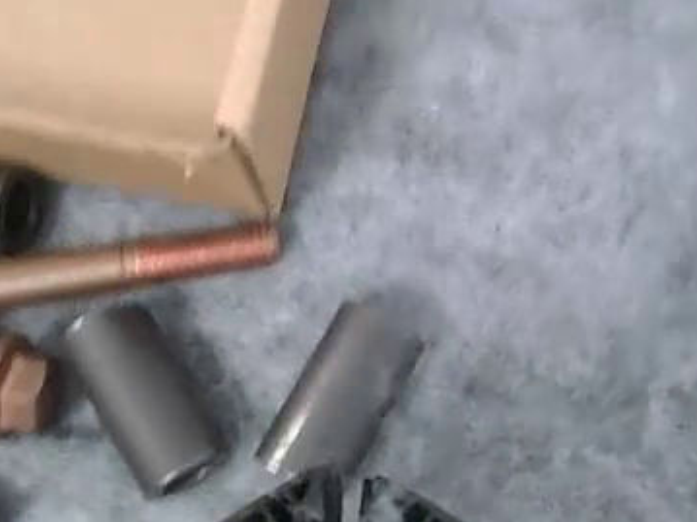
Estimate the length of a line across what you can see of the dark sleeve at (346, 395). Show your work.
Real size ≈ 1.7 cm
Edge pixels: (303, 371), (384, 417)
Size in the image = √((384 - 303)² + (417 - 371)²) = 93 px
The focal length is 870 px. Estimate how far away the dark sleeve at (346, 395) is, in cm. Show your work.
Distance from the camera = focal length × real size / size in the image = 870 × 1.7 / 93 = 15.9 cm
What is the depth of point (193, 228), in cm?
18.0
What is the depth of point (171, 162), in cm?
14.4
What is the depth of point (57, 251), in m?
0.170
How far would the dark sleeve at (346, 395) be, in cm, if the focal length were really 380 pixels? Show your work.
Distance from the camera = focal length × real size / size in the image = 380 × 1.7 / 93 = 6.9 cm
